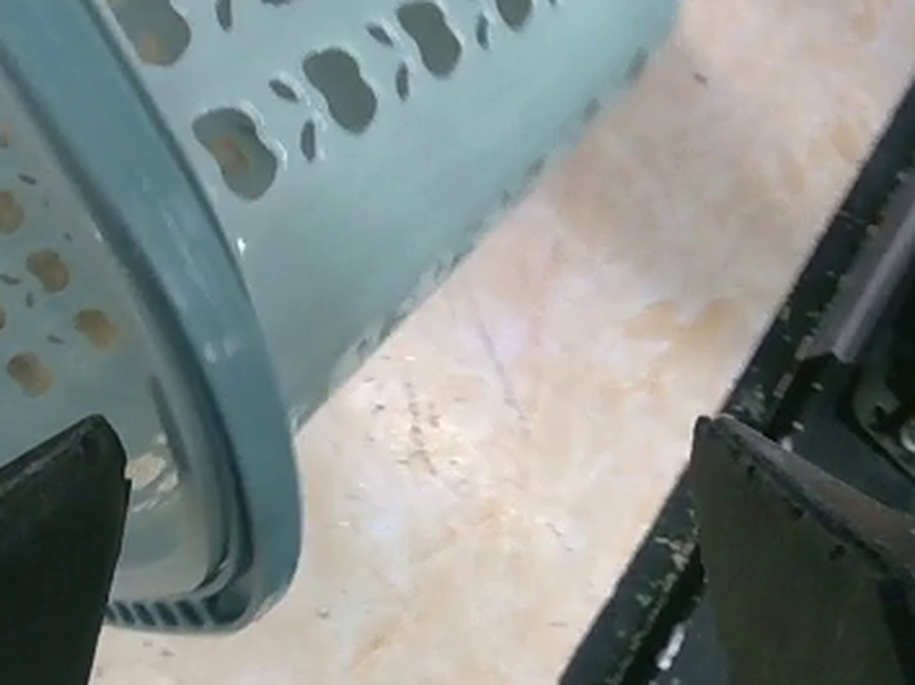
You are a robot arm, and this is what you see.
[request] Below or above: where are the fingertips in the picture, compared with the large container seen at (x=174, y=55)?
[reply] Below
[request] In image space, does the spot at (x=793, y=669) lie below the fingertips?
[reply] Yes
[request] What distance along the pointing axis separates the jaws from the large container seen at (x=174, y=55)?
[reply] Roughly 1.7 inches
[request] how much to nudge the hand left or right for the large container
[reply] Left by 1.4 inches
